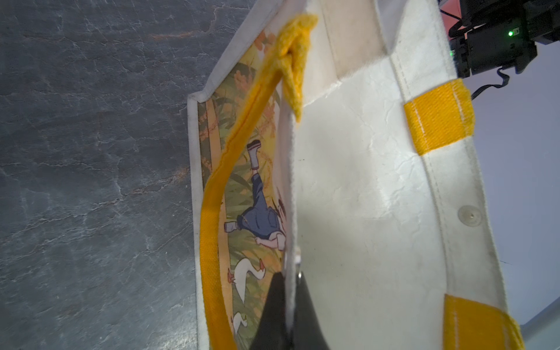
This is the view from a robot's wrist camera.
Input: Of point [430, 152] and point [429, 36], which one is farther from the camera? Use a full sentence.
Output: Of the two, point [429, 36] and point [430, 152], the farther is point [430, 152].
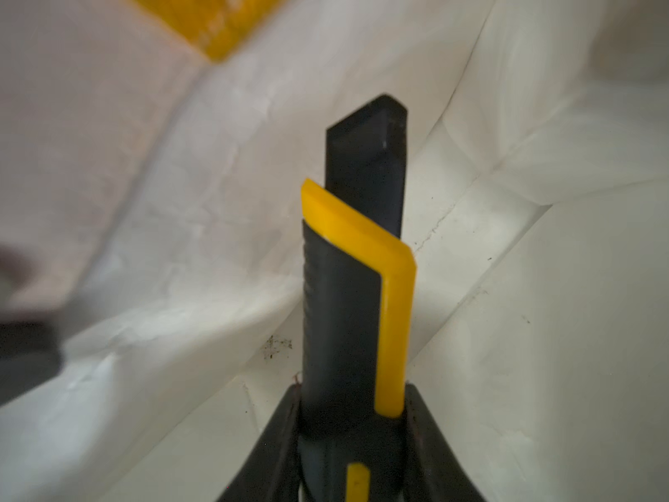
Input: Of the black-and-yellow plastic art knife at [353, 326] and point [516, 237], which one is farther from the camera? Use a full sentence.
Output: Of the two, point [516, 237] and the black-and-yellow plastic art knife at [353, 326], the farther is point [516, 237].
